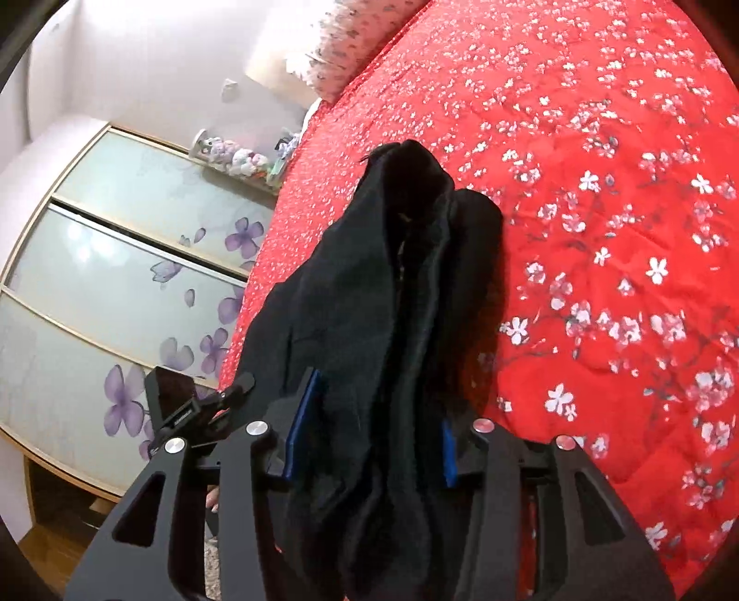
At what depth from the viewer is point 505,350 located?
0.104 m

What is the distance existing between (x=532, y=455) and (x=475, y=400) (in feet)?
0.153

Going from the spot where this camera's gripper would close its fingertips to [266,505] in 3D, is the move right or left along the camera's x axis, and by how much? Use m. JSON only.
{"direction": "left", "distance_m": 0.025}

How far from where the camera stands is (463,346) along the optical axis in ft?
0.388

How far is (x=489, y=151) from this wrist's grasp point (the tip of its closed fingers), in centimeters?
16.2

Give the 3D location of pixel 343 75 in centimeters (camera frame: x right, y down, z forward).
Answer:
(-9.4, -82.4, 80.1)

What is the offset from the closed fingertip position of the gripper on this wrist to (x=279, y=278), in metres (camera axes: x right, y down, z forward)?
(-0.185, -0.082, 0.435)

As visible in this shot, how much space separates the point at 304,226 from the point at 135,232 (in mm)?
1766

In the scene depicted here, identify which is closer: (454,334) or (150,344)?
(454,334)

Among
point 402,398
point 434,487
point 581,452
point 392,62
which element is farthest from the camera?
point 392,62

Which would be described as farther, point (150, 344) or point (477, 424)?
point (150, 344)

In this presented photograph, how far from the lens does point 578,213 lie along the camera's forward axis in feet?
0.308

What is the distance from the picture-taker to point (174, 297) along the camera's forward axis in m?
1.526

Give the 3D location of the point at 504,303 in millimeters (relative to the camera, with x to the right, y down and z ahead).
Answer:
(58, 1, 112)

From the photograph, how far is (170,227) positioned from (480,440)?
2186 millimetres

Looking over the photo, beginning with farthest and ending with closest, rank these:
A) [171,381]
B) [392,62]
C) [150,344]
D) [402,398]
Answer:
[150,344] > [392,62] > [171,381] > [402,398]

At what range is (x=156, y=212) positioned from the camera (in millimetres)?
1565

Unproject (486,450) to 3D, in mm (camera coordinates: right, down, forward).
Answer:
(31, 39, 63)

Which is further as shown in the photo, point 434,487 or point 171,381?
point 171,381

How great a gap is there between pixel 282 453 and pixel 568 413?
0.297 feet

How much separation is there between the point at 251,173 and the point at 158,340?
4.481 feet

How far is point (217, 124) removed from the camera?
1.647 meters

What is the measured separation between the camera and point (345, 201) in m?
0.374

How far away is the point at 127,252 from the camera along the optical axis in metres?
1.367

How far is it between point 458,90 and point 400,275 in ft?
0.806

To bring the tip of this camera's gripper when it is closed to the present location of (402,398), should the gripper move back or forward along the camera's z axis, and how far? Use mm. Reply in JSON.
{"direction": "back", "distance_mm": 34}

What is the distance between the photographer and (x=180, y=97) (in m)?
1.374
